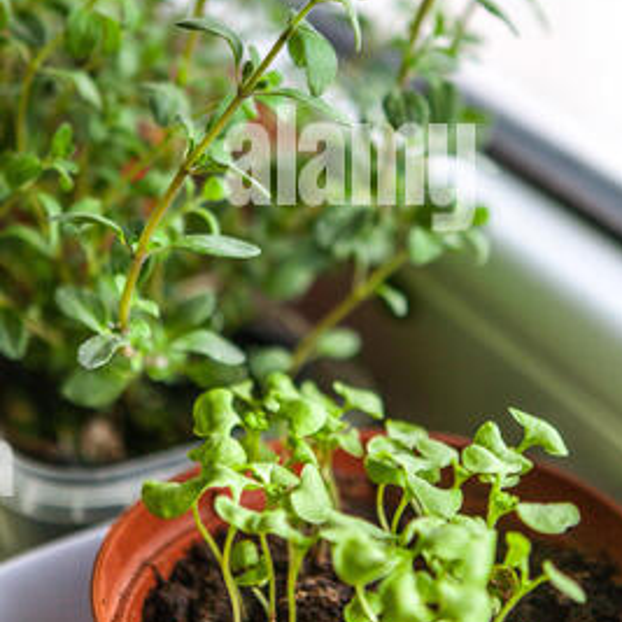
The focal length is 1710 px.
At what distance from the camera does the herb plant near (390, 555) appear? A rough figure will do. 11 in
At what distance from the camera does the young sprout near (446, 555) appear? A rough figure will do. 11 in
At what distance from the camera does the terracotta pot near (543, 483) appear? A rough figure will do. 13 in
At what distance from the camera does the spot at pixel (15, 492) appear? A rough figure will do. 16 in
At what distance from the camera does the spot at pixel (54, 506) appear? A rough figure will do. 16 in
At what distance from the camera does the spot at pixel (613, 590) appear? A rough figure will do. 13 in
